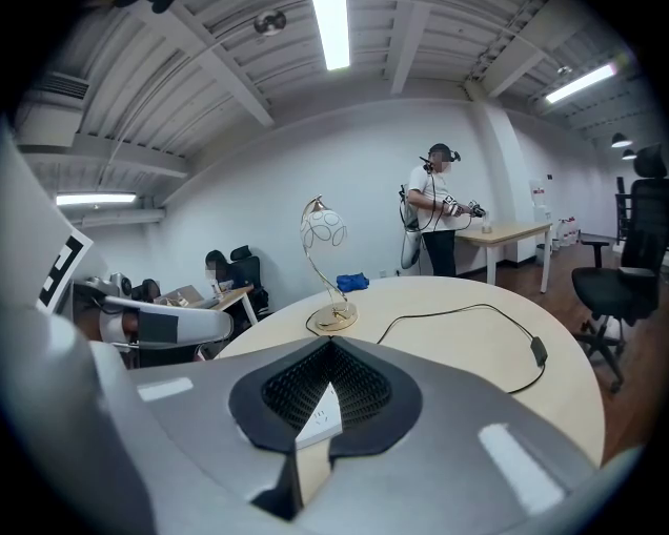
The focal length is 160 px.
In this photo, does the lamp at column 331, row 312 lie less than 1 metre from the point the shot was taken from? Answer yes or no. yes
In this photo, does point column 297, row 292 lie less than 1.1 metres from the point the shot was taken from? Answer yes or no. no
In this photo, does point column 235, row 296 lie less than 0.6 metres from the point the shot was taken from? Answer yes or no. no
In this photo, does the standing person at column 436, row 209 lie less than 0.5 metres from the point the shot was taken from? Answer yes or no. no
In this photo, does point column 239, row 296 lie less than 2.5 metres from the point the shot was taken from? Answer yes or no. yes
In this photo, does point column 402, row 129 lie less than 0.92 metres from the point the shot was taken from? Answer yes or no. no
